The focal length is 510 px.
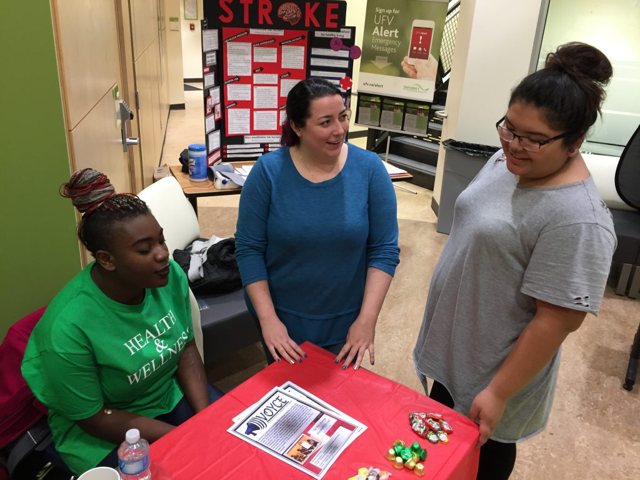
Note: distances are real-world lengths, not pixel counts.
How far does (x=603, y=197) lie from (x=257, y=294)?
9.33 feet

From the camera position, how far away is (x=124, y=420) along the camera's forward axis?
1.45 m

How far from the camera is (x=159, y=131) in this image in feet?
19.4

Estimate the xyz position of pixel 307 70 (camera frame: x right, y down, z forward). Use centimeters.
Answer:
(-8, -108, 327)

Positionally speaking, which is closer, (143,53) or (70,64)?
(70,64)

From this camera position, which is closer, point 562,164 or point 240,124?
point 562,164

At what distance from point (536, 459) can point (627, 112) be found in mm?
2864

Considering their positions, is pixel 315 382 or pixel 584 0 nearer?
pixel 315 382

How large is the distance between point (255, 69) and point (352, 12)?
4.57 metres

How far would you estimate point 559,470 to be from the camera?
224 centimetres

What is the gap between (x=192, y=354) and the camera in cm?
171

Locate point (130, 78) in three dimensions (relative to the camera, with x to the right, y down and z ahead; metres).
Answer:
(-1.22, -1.04, 3.29)

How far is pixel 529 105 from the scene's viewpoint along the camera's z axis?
1.16 metres

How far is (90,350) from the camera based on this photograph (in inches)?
53.2

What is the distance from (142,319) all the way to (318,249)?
54 cm

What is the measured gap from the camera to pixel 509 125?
4.01 ft

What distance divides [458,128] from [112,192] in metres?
3.37

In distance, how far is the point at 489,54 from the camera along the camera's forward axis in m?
3.93

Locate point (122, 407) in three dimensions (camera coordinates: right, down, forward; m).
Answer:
(-0.59, 0.50, 1.53)

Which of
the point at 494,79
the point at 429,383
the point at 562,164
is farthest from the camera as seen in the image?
the point at 494,79

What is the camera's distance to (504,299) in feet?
4.29

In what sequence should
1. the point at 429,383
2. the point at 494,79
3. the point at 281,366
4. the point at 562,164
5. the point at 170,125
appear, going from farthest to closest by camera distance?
the point at 170,125, the point at 494,79, the point at 429,383, the point at 281,366, the point at 562,164

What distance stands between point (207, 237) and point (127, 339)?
9.33 feet
